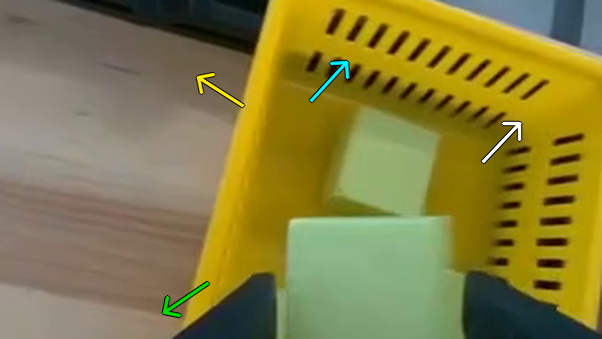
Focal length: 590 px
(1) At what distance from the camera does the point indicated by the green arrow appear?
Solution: 20.2 cm
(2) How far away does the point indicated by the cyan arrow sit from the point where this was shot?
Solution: 20.2 cm
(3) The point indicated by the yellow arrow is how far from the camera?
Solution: 21.8 cm
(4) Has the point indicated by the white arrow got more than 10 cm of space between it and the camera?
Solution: yes
